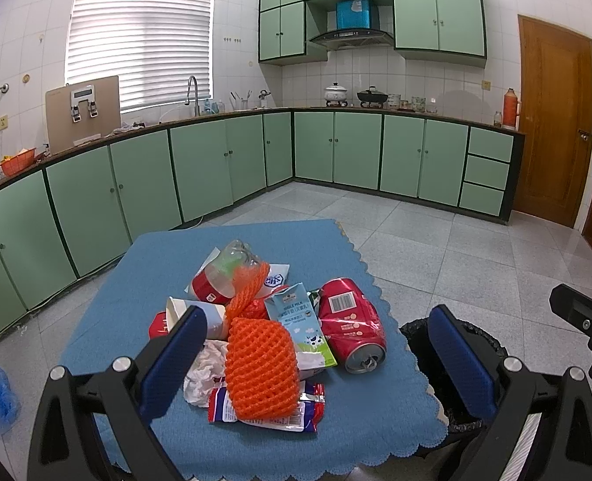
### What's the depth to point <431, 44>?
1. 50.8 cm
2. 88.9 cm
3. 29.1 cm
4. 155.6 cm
4

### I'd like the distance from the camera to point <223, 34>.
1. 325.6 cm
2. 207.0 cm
2

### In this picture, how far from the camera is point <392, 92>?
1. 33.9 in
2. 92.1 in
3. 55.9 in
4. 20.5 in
2

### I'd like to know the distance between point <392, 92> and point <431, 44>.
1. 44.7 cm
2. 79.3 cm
2

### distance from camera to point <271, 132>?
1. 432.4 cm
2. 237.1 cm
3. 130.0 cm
2

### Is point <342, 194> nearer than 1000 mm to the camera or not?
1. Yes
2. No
2

